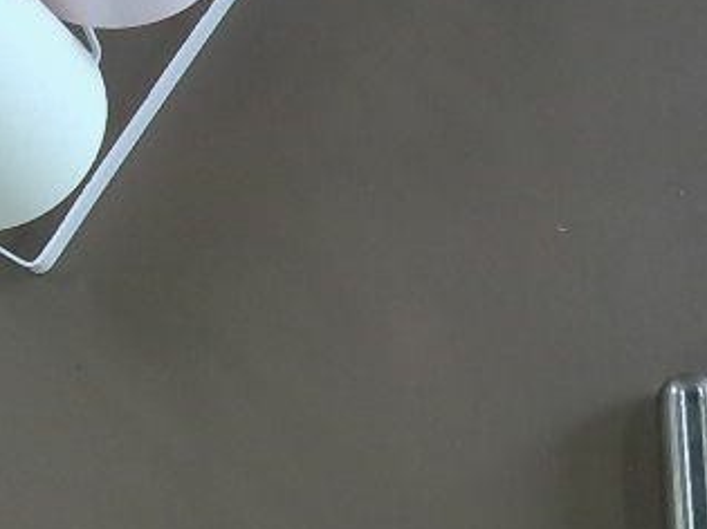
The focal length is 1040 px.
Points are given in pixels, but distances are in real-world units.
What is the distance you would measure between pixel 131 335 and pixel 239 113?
99mm

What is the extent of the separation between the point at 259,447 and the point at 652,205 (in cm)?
18.4

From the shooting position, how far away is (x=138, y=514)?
394 mm

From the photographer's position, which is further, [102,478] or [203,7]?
[203,7]

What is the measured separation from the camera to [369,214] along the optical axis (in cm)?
41.9

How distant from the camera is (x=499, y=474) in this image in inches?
15.69

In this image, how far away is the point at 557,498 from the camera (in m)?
0.397

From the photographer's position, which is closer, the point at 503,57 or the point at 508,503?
the point at 508,503

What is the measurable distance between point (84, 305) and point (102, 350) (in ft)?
0.063

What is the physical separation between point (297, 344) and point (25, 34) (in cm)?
16.3

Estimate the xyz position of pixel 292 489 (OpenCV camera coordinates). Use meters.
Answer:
(-0.023, 0.087, 0.397)

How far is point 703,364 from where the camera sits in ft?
1.339

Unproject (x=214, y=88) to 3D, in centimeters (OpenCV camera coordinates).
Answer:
(-5.6, -7.1, 42.8)

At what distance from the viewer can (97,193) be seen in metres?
0.417

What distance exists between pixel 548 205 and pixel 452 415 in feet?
0.307

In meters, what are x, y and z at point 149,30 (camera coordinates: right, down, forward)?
(-0.082, -0.094, 0.431)

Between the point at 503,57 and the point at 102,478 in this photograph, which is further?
the point at 503,57

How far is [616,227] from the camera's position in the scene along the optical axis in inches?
16.48

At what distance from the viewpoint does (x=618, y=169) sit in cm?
42.3

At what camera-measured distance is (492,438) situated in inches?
15.80

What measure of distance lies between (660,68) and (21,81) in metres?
0.260
